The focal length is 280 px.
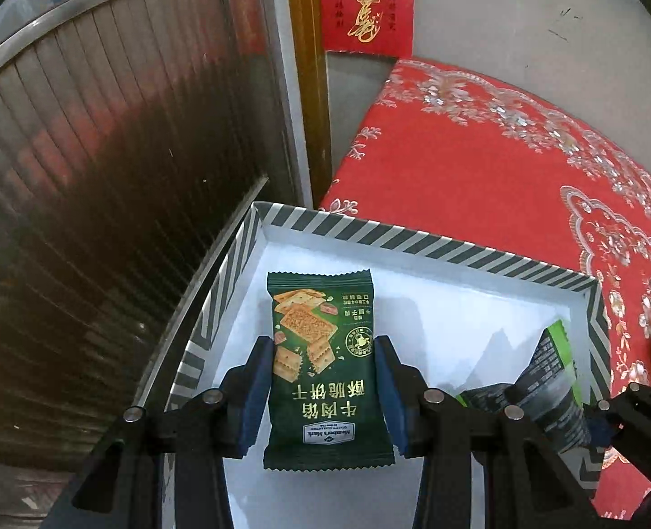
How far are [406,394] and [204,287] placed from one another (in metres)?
0.404

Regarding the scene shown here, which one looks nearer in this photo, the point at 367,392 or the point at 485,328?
the point at 367,392

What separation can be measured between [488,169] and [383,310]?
18.0 centimetres

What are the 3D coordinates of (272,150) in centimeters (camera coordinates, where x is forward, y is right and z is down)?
(52.4, -10.6, -23.1)

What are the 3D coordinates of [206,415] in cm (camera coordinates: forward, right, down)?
(6.7, -3.4, 4.4)

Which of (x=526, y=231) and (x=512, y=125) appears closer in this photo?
(x=526, y=231)

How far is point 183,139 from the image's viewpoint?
293 millimetres

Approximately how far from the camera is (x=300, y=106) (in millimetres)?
509

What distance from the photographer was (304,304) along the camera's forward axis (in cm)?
12.9

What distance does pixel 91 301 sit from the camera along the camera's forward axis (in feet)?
0.711

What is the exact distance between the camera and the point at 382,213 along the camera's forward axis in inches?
7.48

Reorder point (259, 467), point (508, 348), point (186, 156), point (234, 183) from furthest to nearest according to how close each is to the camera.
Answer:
point (234, 183)
point (186, 156)
point (508, 348)
point (259, 467)

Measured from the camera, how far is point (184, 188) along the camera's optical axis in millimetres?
326

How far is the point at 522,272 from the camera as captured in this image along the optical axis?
12.8 centimetres

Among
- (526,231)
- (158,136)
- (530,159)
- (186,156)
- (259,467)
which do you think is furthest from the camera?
(186,156)

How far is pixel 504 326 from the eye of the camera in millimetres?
139

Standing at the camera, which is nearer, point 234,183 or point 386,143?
point 386,143

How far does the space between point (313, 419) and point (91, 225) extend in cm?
26.7

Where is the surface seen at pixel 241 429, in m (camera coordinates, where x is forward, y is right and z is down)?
(0.067, -0.024, 0.047)

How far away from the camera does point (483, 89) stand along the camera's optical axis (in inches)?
13.02

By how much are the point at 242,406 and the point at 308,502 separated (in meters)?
0.076

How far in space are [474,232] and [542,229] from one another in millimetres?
76

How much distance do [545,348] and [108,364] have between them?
40.6cm
